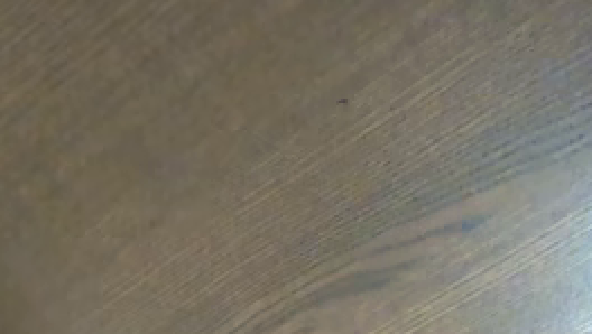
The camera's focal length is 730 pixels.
How far from the camera would you say the spot at pixel x=359, y=131 is? (in centimeters) Round it.
=> 35 cm
From the spot at pixel x=368, y=97, how far is the spot at pixel x=552, y=187? (in centimeters) Round it.
=> 9 cm
So how far away from us is the spot at pixel x=106, y=243 in this picture? (in centimeters) Round it.
=> 36 cm
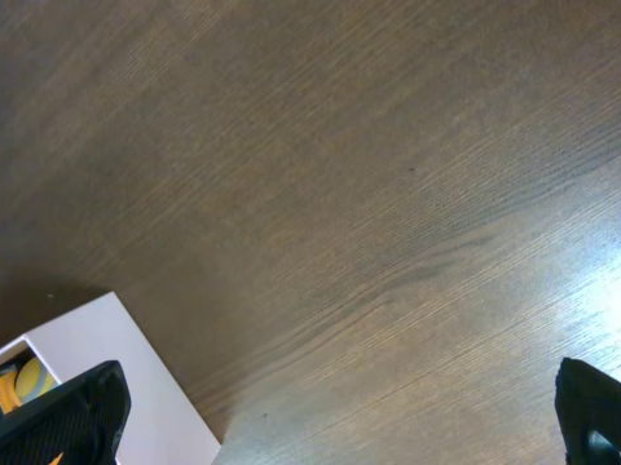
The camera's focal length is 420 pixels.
How far from the camera would you say the spot at pixel x=84, y=84 is? (in centimeters) Round it.
=> 38 cm
From the spot at pixel x=227, y=299, how far is the spot at pixel x=14, y=314? (in centimeters) Round it.
=> 23 cm
So how far away from us is the spot at pixel x=294, y=257 in this picture? (in centimeters) Round it.
=> 37 cm
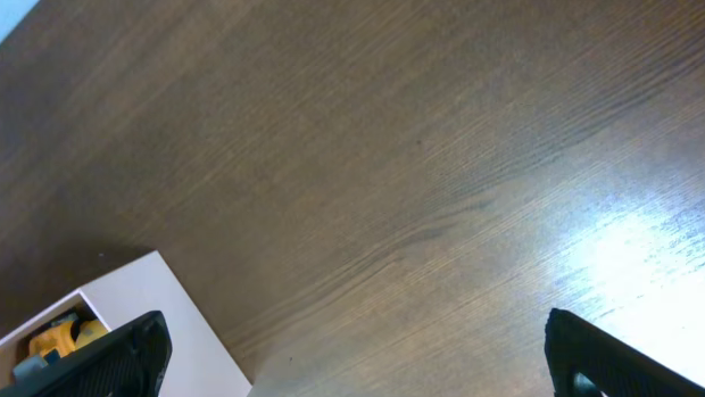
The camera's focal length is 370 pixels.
How far from the camera would you say the spot at pixel x=658, y=294 is? (in centimeters) Round it.
=> 34 cm
From the spot at pixel x=497, y=191, how far is the spot at pixel x=566, y=234? (in centimeters) Round it.
=> 7 cm
So how far away from us is the spot at pixel x=685, y=148 in this picture? (in centimeters) Round it.
=> 31 cm
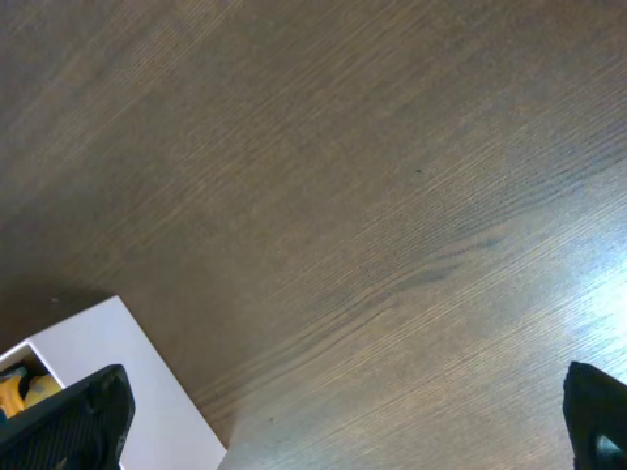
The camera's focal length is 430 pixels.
How far from the camera would you say the spot at pixel x=15, y=405 is? (in centimeters) Round it.
=> 39 cm
From the spot at pixel x=277, y=263, how far is the spot at pixel x=63, y=73? (in centimeters) Round it.
=> 25 cm
So how far away from us is the spot at pixel x=443, y=176 in this picture? (in centimeters) Round it.
=> 33 cm
